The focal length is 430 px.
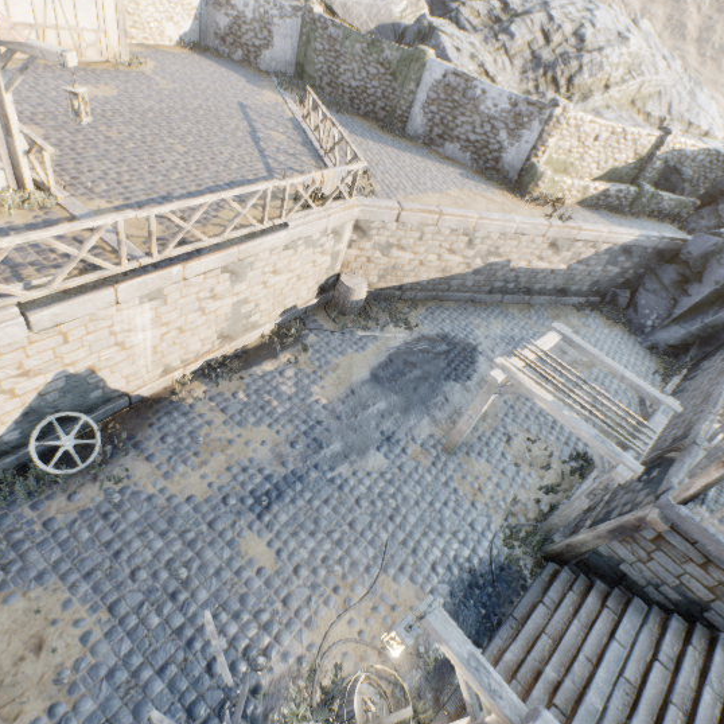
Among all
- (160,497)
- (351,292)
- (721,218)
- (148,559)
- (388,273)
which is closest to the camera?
(148,559)

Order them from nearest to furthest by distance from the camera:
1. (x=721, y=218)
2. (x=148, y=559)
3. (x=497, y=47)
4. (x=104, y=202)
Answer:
1. (x=148, y=559)
2. (x=104, y=202)
3. (x=721, y=218)
4. (x=497, y=47)

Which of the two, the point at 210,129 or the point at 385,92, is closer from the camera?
the point at 210,129

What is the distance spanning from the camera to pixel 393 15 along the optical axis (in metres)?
21.3

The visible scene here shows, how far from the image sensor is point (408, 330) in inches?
575

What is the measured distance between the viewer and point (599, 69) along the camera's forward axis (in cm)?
2215

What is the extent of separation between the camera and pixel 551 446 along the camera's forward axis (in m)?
12.5

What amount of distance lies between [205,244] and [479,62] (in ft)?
60.0

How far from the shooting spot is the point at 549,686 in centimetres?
723

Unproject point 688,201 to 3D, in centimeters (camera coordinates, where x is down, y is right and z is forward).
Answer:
(-743, 1500, 2088)

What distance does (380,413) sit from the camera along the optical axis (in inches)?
453

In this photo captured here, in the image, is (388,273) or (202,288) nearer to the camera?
(202,288)

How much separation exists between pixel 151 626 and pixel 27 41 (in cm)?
977

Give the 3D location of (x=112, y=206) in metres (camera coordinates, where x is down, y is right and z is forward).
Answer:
(-3.43, -5.54, 9.18)

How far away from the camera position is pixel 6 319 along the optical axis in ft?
20.3

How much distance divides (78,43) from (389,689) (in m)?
21.9

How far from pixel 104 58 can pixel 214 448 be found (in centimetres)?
1673

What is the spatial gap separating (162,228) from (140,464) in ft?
16.6

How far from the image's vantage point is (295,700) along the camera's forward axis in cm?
643

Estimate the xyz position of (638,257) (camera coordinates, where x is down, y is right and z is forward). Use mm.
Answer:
(-4326, 11420, 18645)

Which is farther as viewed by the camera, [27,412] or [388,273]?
[388,273]

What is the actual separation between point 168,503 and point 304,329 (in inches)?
253

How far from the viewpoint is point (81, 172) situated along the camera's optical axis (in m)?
9.85
